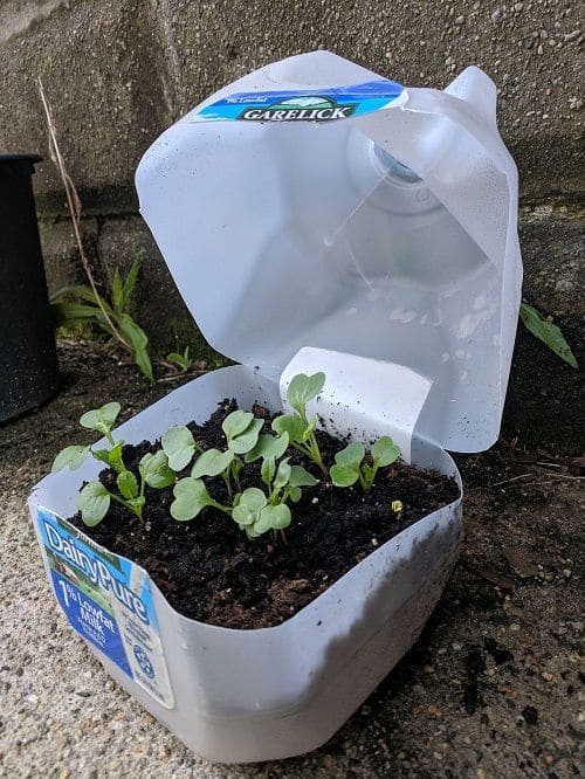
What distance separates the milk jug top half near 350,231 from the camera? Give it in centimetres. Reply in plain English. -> The depth of the milk jug top half near 350,231 is 47.1 centimetres.
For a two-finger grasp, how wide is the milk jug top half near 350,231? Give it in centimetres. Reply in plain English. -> Side to side, the width of the milk jug top half near 350,231 is about 15.8 centimetres.
